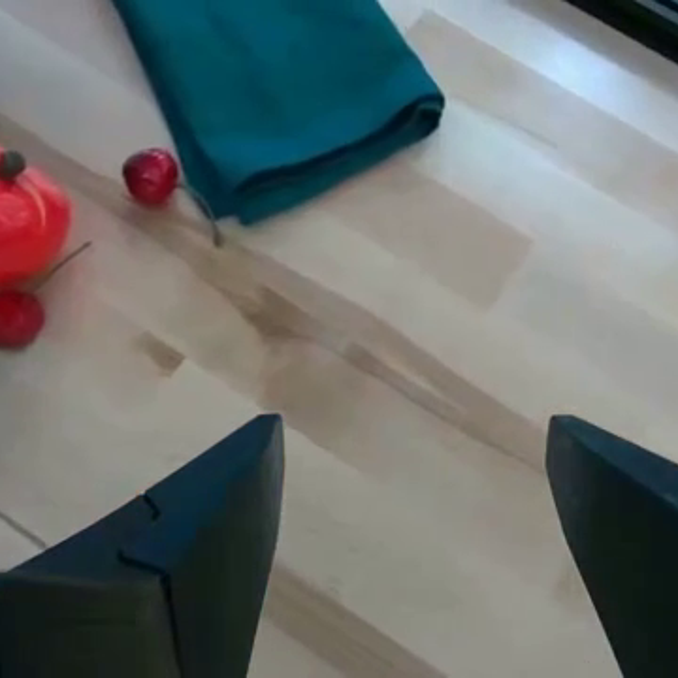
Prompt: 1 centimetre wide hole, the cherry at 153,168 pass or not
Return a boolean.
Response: False

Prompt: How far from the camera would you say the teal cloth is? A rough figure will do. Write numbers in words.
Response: Twenty-eight centimetres.

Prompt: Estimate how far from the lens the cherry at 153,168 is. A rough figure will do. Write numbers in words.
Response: Twenty-five centimetres.

